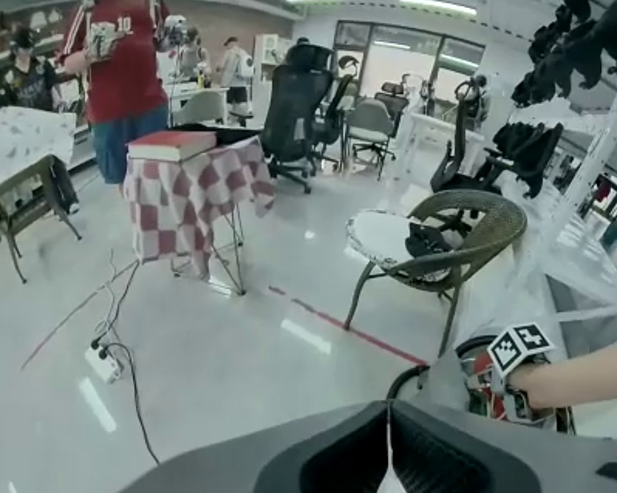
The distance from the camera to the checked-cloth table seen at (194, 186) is 30.3 in.
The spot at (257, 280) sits 48.2 in from the camera.
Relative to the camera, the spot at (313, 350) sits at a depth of 35.5 in.
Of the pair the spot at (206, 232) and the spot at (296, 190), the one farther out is the spot at (296, 190).
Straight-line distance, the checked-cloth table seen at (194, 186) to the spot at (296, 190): 54.3 in.
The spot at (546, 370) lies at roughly 7.6 in from the camera.
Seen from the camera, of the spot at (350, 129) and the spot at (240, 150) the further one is the spot at (350, 129).
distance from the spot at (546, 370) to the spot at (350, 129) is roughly 98.6 in
